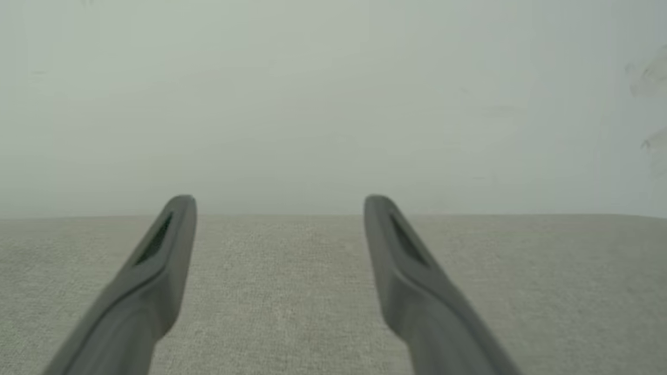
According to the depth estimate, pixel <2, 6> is 53.8 cm from the camera.
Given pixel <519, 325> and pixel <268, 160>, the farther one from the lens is pixel <268, 160>.
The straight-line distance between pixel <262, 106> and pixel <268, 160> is 7.8 cm.
